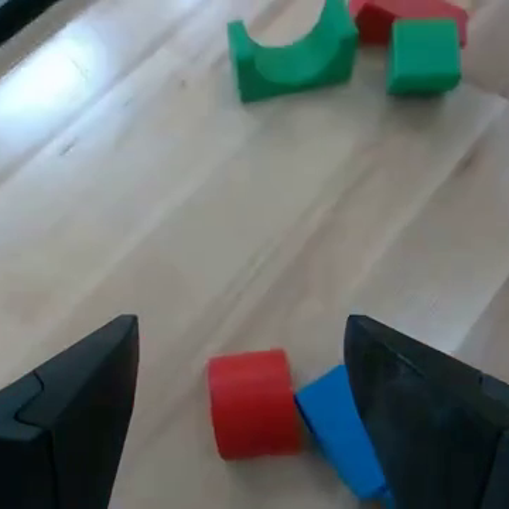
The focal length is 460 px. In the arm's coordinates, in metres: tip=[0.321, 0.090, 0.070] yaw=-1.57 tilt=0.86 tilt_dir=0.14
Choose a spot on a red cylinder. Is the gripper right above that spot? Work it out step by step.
Red cylinder: at (248, 405)
Spot straight below the gripper: (261, 393)
Gap right in the image: about -0.005 m
Gap up in the image: about -0.003 m
Image right, in the arm's axes = (cos(yaw), sin(yaw)) = (cos(-1.57), sin(-1.57)) = (0.001, -1.000)
Image up, in the arm's axes = (-sin(yaw), cos(yaw)) = (1.000, 0.001)
Move = gap right * image right + gap up * image up = -0.005 * (0.001, -1.000) + (-0.003) * (1.000, 0.001) = (-0.003, 0.005) m
Target = tip + move = (0.321, 0.090) + (-0.003, 0.005) = (0.318, 0.095) m
Distance to move = sqrt((-0.003)^2 + 0.005^2) = 0.006 m
Lined up (within 0.02 m)? 0.006 < 0.02, so yes
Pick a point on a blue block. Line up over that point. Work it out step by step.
Blue block: at (341, 427)
Spot straight below the gripper: (261, 393)
Gap right in the image: about 0.026 m
Gap up in the image: about -0.012 m
Image right, in the arm's axes = (cos(yaw), sin(yaw)) = (cos(-1.57), sin(-1.57)) = (0.001, -1.000)
Image up, in the arm's axes = (-sin(yaw), cos(yaw)) = (1.000, 0.001)
Move = gap right * image right + gap up * image up = 0.026 * (0.001, -1.000) + (-0.012) * (1.000, 0.001) = (-0.012, -0.026) m
Target = tip + move = (0.321, 0.090) + (-0.012, -0.026) = (0.309, 0.064) m
Distance to move = sqrt((-0.012)^2 + (-0.026)^2) = 0.029 m
Already lined up (within 0.02 m)? 0.029 >= 0.02, so no
